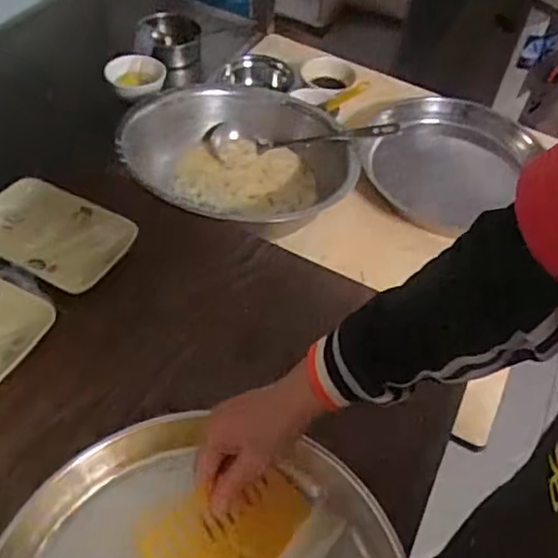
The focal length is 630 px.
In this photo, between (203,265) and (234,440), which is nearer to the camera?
(234,440)

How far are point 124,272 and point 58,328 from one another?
3.79 inches

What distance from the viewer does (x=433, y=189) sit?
3.534 feet

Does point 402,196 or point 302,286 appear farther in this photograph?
point 402,196

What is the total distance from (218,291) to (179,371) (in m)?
0.104

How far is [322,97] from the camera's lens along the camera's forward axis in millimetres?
1088

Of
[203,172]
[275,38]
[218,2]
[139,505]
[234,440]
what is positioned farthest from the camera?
[218,2]

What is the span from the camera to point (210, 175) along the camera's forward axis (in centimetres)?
102.9

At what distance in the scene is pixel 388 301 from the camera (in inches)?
20.10

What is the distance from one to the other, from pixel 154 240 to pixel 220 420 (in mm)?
297

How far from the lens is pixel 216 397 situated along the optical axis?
709mm

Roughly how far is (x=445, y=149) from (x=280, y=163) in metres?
0.314

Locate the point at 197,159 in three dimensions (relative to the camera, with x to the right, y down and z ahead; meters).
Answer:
(-0.135, -0.199, 1.033)

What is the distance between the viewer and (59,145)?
1.307 m

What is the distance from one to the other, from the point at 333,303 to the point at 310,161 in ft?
1.179

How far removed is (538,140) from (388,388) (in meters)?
0.795

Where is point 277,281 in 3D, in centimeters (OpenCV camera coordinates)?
(-0.2, 0.2, 76.8)

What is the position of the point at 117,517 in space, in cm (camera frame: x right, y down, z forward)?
(-14.6, 21.3, 59.2)

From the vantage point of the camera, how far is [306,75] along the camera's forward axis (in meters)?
1.175

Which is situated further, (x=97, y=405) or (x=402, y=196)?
(x=402, y=196)

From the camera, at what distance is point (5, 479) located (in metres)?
0.622

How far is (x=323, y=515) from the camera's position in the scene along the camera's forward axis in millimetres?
592

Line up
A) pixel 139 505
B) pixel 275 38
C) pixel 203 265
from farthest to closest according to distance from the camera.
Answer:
pixel 275 38 → pixel 203 265 → pixel 139 505
